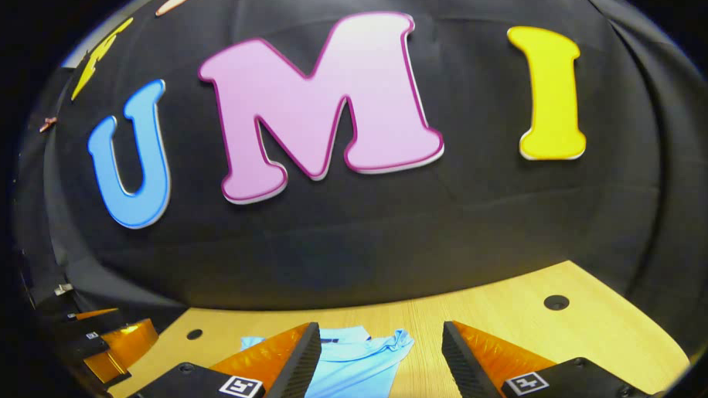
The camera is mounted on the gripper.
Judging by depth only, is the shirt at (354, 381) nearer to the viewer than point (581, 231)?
Yes
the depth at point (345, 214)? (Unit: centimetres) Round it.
Somewhere near 41 cm.
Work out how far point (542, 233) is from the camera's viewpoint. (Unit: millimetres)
It's about 392 mm away.
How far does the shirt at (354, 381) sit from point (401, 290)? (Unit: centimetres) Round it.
Best guess: 24 cm.
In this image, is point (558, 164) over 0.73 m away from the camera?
No
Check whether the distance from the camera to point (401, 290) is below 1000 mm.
Yes
